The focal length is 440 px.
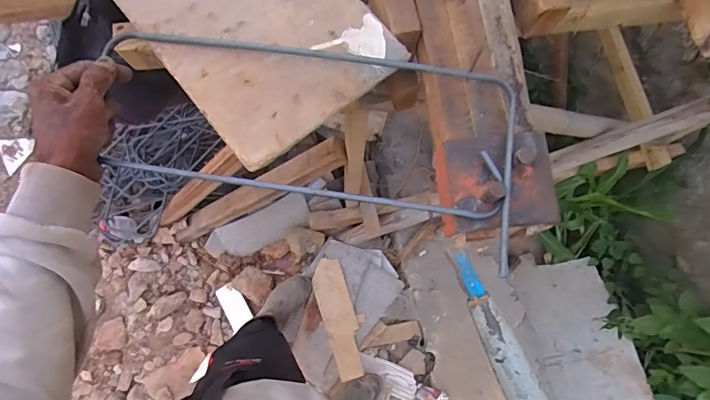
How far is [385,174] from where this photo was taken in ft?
4.988

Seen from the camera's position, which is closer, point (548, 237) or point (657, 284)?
point (657, 284)

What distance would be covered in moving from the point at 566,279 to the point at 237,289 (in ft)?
4.111

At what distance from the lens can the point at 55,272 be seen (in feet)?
1.174

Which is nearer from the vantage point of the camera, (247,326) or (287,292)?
(247,326)

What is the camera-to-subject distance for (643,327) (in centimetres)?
128.2

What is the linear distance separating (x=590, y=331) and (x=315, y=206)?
1.109 m

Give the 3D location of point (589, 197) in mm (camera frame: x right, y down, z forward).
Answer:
(802, -7, 1495)

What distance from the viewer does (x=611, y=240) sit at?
1.602 m

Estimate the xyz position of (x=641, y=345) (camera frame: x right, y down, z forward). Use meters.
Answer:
(1.041, 0.528, 1.580)

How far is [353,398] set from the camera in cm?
124.1

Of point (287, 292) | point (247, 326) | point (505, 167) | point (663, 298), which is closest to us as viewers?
point (505, 167)

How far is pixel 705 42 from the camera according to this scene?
0.521m

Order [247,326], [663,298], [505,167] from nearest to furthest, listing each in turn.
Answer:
[505,167] → [247,326] → [663,298]

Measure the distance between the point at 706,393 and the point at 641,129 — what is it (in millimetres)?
721

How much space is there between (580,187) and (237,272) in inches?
46.56

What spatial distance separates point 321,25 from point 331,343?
41.63 inches

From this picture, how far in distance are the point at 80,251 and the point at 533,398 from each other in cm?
39.2

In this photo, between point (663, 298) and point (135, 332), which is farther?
point (663, 298)

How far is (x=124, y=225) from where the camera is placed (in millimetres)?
1332

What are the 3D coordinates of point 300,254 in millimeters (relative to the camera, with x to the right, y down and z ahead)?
(-172, 173, 1375)

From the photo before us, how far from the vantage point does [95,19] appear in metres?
0.538

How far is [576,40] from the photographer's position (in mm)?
1884
